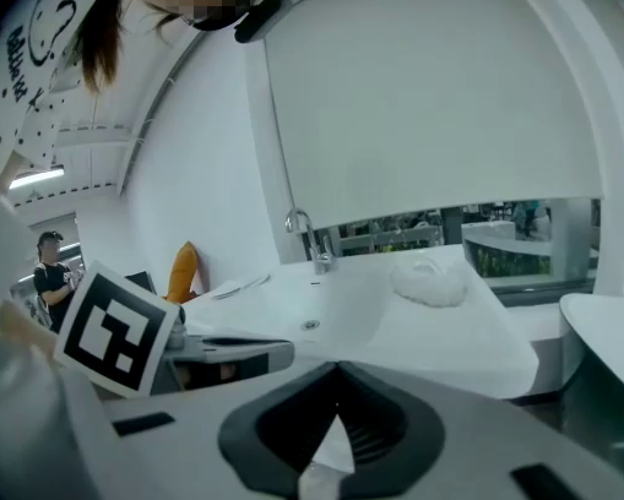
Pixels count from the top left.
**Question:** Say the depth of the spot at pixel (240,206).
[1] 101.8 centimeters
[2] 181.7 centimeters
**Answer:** [1]

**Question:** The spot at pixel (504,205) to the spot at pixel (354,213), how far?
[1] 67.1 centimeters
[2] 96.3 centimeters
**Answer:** [1]

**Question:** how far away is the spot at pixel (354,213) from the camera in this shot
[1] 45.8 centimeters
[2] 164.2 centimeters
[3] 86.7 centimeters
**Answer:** [3]

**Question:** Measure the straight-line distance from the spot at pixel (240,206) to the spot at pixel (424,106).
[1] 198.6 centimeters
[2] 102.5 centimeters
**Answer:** [2]

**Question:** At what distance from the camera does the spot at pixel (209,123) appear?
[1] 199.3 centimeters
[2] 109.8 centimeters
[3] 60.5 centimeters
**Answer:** [2]

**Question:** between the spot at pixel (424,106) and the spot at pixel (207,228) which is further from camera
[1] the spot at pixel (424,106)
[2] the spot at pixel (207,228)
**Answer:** [2]

